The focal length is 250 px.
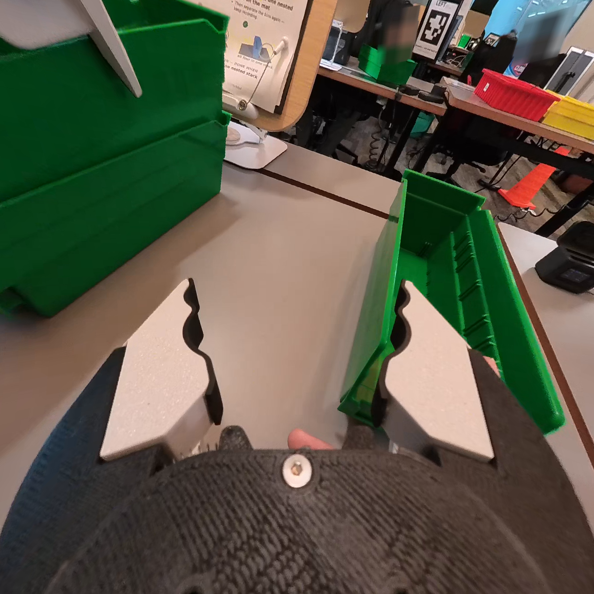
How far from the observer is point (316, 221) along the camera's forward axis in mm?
387

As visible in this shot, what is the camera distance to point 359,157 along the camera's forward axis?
2.446m

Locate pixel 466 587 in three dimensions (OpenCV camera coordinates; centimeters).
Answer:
(2.5, 4.3, 3.7)

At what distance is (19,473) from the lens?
149 millimetres

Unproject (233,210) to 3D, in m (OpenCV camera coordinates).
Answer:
(-0.092, -0.124, 0.360)

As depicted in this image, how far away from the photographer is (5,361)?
18.4 cm

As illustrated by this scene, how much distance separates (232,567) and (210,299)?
0.236 meters

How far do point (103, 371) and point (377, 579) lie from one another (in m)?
0.082

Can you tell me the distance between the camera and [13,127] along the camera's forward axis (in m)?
0.137

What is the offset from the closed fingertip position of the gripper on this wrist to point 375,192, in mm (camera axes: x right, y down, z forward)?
(155, -192, 341)

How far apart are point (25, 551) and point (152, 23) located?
1.372ft

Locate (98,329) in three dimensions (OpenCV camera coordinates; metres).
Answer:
(-0.169, 0.028, 0.213)

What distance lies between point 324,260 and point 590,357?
0.371 metres

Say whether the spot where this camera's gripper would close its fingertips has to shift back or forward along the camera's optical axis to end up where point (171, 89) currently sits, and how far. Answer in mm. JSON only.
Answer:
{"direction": "forward", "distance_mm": 66}

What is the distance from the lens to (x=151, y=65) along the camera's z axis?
0.635 feet

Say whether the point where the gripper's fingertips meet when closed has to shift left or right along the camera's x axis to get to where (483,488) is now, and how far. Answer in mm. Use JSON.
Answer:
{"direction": "right", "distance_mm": 38}

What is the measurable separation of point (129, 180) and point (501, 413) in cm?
28.5

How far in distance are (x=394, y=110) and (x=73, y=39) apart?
5.093ft

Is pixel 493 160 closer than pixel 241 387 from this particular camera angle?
No

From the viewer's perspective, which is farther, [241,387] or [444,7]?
[444,7]

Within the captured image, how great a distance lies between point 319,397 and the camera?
217mm

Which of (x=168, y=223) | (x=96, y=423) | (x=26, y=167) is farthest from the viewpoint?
(x=168, y=223)

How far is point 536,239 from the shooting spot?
52.4cm

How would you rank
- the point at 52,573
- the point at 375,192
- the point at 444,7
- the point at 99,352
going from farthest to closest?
the point at 444,7 → the point at 375,192 → the point at 99,352 → the point at 52,573

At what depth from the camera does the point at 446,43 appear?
1794 millimetres

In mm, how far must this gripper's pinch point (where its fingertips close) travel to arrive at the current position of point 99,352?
177

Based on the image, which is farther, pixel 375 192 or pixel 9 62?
pixel 375 192
